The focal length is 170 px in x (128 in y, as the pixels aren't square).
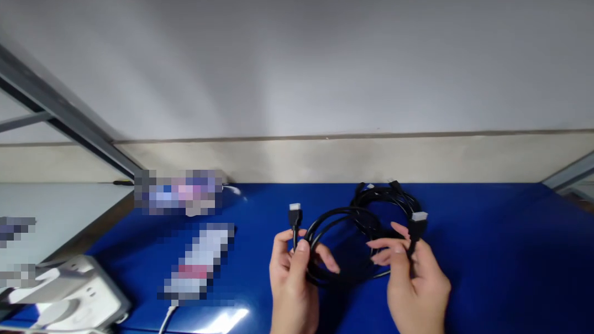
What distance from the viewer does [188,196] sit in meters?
0.430

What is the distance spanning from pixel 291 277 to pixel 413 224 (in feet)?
0.543

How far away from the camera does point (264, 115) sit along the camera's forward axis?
0.364 m

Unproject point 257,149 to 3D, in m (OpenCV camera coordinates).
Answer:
(-0.095, -0.055, 0.437)

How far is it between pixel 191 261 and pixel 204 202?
0.173m

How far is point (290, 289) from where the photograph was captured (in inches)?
6.90

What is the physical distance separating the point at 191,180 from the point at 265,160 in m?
0.194

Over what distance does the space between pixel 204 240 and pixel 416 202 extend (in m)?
0.452

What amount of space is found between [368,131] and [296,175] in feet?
0.779

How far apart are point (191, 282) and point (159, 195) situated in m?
0.251

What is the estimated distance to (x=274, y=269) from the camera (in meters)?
0.205

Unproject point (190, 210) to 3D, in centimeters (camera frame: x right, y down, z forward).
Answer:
(-26.6, 14.4, 43.4)

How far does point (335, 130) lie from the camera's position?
382mm

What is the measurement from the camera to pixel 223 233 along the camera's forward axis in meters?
0.372

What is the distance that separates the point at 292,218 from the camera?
0.237 m

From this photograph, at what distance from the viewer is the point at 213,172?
1.548 feet

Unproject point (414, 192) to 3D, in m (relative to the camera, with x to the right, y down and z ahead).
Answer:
(0.323, 0.092, 0.459)

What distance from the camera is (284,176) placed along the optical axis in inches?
19.74
